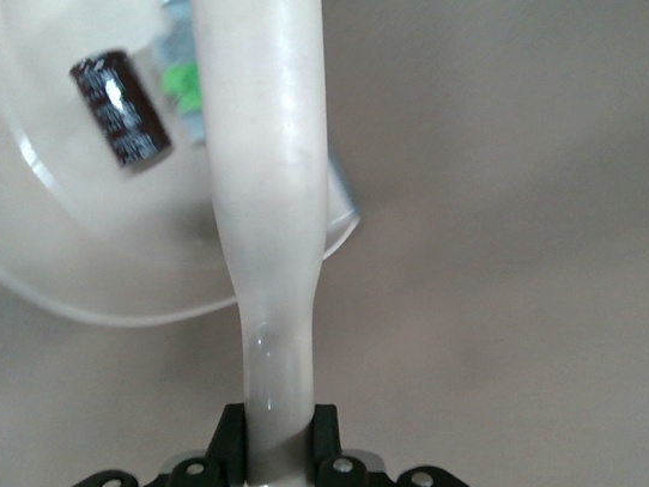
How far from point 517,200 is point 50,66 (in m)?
0.254

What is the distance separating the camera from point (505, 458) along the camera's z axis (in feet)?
0.972

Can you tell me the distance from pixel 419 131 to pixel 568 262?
0.356 feet

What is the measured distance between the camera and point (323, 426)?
0.139m

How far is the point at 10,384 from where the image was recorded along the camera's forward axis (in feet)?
1.060

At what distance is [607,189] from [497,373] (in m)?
0.120

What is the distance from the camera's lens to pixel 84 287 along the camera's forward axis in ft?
0.734

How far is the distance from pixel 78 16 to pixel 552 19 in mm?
229

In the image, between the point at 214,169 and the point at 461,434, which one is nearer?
the point at 214,169

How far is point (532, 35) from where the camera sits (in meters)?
0.219

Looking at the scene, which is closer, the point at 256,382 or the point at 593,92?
the point at 256,382

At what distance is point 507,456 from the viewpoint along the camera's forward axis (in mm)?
296

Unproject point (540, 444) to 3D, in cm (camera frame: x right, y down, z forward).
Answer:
(13.7, 12.7, 29.1)

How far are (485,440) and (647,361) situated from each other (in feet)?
0.342

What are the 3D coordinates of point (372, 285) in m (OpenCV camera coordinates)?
(0.028, 0.024, 0.267)

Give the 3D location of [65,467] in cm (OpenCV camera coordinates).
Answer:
(-20.0, 17.3, 34.3)

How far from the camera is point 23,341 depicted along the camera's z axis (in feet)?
1.013

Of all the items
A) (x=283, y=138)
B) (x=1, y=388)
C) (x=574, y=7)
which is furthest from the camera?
(x=1, y=388)

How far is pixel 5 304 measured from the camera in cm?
30.0

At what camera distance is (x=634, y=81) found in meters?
0.222

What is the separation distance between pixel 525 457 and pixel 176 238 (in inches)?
10.13

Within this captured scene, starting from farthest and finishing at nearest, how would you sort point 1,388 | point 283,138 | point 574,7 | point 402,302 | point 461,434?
point 1,388 → point 461,434 → point 402,302 → point 574,7 → point 283,138

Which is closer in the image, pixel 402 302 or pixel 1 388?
pixel 402 302
